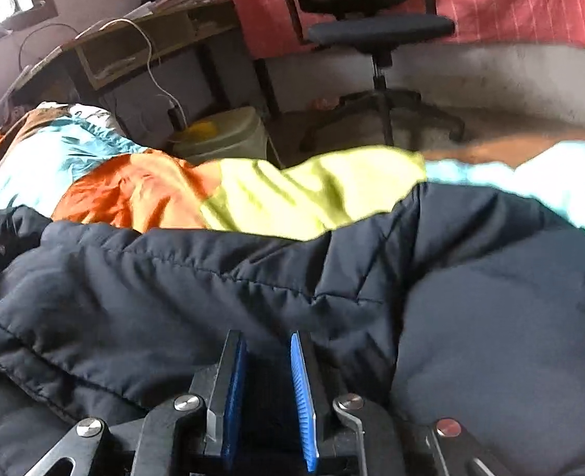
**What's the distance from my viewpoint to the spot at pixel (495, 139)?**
106.8 cm.

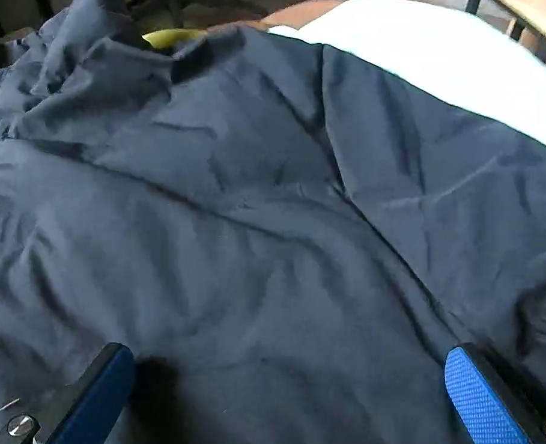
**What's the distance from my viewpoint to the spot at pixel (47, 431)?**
6.2 cm.

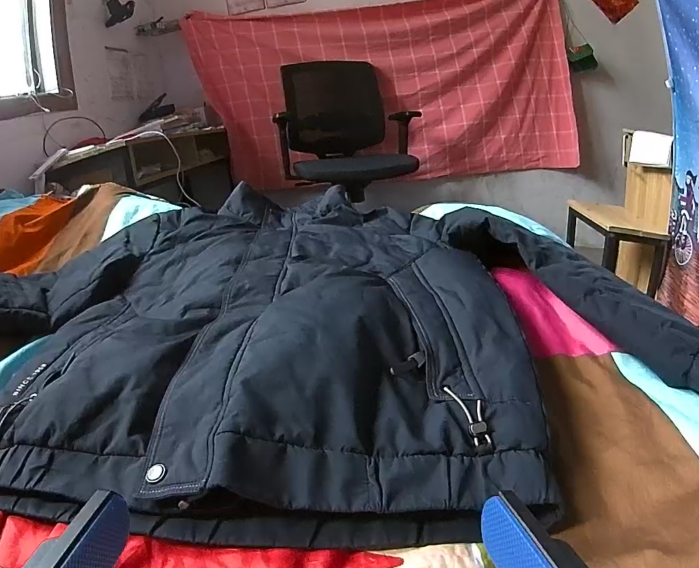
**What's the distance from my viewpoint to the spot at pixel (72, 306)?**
54.9 cm.

